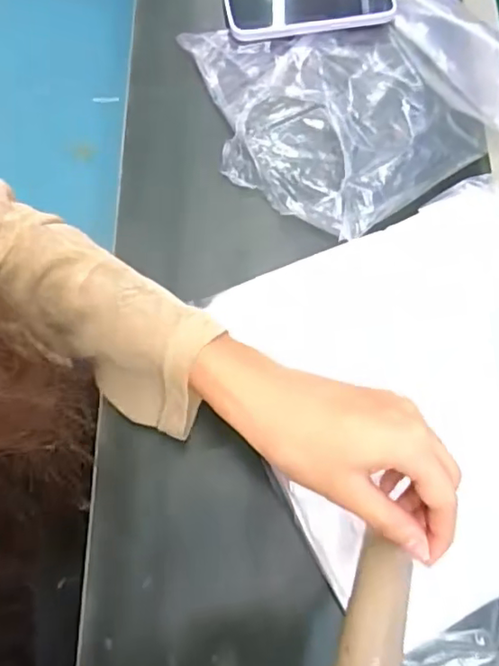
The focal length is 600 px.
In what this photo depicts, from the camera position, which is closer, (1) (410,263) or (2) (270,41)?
(1) (410,263)

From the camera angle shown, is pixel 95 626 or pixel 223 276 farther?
pixel 223 276

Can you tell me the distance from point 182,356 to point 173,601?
17.8 centimetres

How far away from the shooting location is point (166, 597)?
0.402 metres

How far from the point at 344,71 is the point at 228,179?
0.472 ft

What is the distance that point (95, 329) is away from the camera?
357 millimetres

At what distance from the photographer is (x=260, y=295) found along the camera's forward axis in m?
0.446

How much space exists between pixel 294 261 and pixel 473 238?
0.138m

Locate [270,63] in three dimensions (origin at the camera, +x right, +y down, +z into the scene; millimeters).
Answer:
(19, -237, 502)

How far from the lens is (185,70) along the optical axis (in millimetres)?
503

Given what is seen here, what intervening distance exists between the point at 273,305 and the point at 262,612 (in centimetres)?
20.4

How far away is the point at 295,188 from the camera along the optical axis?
47.2 cm

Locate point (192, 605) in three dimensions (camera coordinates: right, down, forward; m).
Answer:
(-0.036, 0.171, 0.401)

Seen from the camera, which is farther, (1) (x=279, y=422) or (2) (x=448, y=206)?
(2) (x=448, y=206)

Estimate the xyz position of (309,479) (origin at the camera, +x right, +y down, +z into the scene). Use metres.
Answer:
(0.031, 0.074, 0.314)

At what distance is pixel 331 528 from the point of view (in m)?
0.400

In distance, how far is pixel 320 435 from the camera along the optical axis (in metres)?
0.307

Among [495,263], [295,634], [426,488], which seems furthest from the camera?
[495,263]

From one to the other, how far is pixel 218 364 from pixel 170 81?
307mm

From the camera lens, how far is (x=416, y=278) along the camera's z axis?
1.492ft

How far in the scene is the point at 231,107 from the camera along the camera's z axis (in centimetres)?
48.6

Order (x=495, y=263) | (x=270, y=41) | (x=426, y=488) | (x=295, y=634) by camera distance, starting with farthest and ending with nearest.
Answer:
1. (x=270, y=41)
2. (x=495, y=263)
3. (x=295, y=634)
4. (x=426, y=488)

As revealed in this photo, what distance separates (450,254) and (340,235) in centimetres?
8.7
